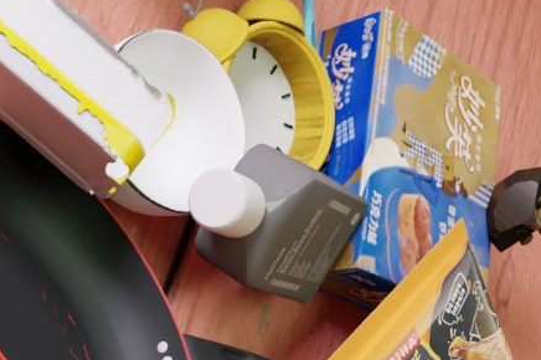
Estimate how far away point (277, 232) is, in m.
0.69
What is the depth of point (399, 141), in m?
0.84
